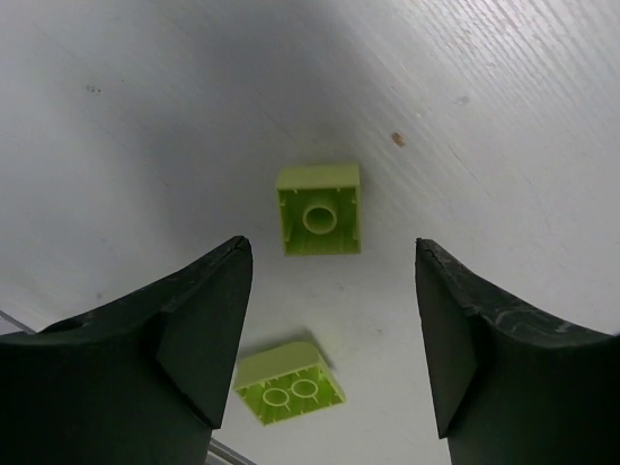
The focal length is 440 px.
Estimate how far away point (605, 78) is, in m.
0.169
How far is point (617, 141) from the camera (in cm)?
18.1
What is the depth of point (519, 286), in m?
0.215
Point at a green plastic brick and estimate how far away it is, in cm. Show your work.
Pixel: (284, 383)
Opposite edges: (276, 348), (296, 416)
Size in the image = sqrt((296 - 276)^2 + (416 - 348)^2) = 71 px
Real size: about 3.6 cm
Depth = focal length * real size / size in the image = 440 * 3.6 / 71 = 22.3 cm
